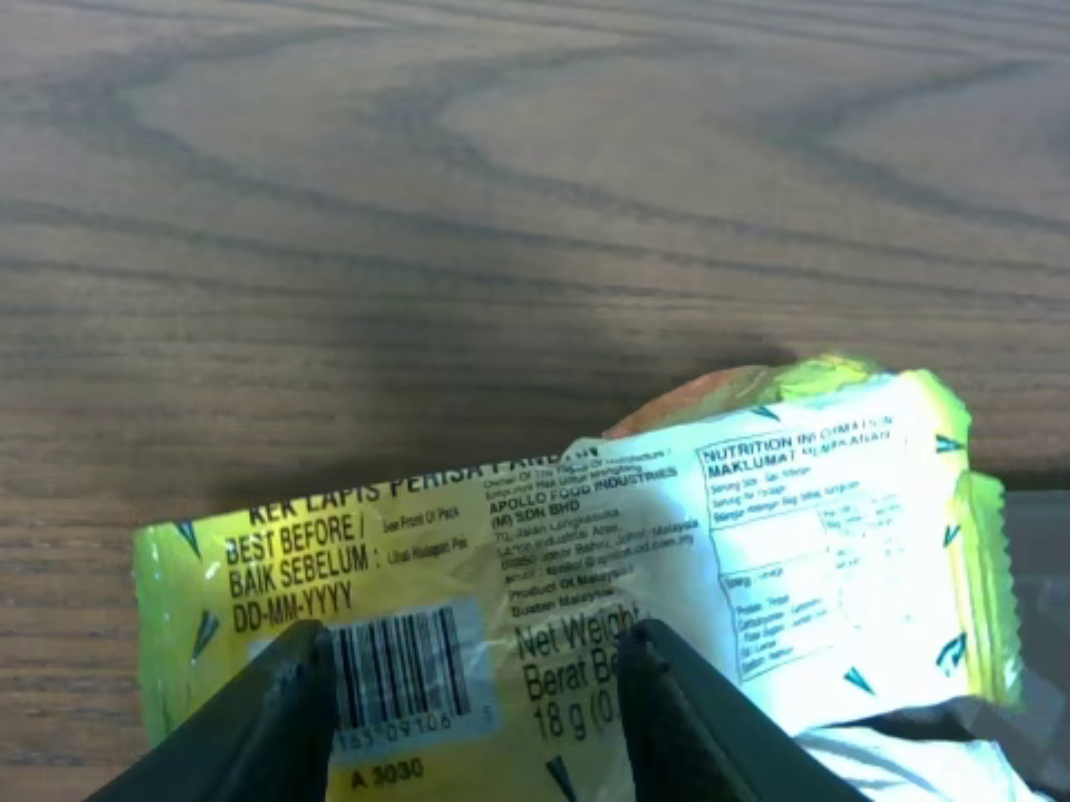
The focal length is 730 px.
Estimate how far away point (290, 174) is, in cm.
18.5
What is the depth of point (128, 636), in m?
0.129
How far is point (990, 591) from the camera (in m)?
0.116
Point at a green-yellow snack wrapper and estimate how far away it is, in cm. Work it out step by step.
Position in the image: (776, 513)
Edge pixels: (144, 718), (999, 505)
Apparent span = √((999 - 144)² + (718 - 505)²) = 881 px
Real span ≈ 13.3 cm
Distance = focal length · real span / apparent span = 730 · 13.3 / 881 = 11.0 cm
